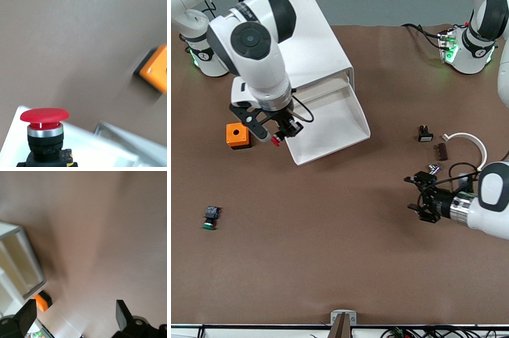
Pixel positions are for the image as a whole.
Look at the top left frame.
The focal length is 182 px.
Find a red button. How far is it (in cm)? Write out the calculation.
Location: (44, 118)
Endpoints: (21, 119), (68, 117)
Size in the image = sqrt((68 - 21)^2 + (119 - 117)^2) = 47 px
Physical size ≈ 3.9 cm
Depth = focal length * physical size / size in the image = 182 * 3.9 / 47 = 15.1 cm
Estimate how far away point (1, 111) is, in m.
0.426
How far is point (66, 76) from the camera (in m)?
0.419
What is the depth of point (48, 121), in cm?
14.3
